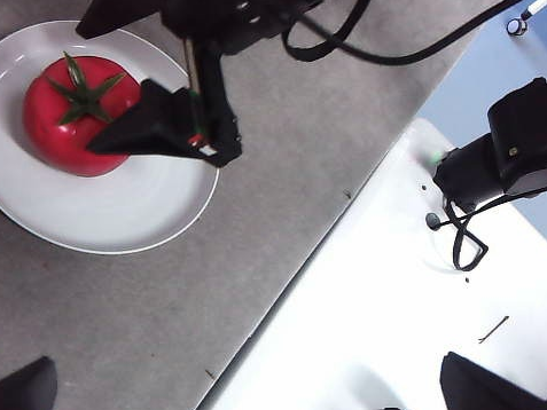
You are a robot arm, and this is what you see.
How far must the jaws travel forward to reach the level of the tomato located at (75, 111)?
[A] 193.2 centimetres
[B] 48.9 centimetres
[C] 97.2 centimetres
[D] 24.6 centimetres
[D]
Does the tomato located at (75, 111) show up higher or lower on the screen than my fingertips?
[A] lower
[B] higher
[B]
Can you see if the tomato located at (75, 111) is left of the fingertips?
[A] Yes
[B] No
[A]
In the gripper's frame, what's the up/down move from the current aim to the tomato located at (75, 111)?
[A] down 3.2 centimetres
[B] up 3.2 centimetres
[B]
